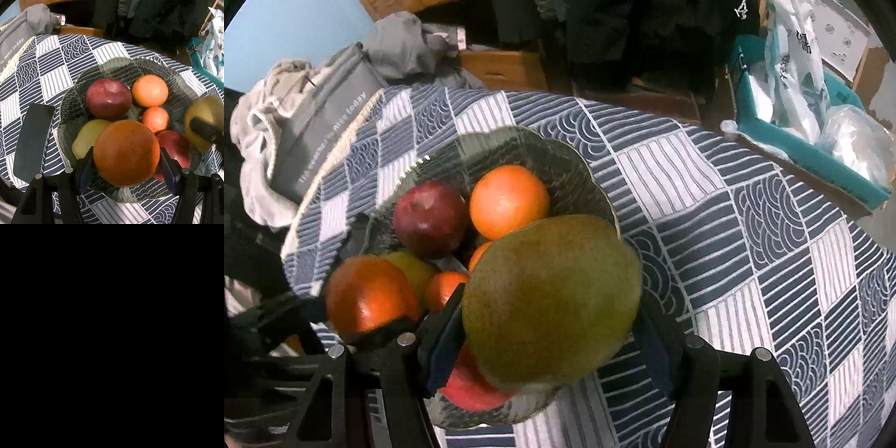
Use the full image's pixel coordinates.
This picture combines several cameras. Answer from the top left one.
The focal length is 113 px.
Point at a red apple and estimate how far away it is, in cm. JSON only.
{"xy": [108, 98], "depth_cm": 15.2}
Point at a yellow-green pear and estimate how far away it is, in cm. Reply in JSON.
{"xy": [86, 140], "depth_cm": 12.6}
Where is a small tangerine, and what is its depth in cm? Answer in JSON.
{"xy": [155, 119], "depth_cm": 17.0}
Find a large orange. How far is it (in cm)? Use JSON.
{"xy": [126, 153], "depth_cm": 8.2}
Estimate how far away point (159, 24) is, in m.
0.366
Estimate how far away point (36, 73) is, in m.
0.196
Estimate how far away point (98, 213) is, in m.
0.130
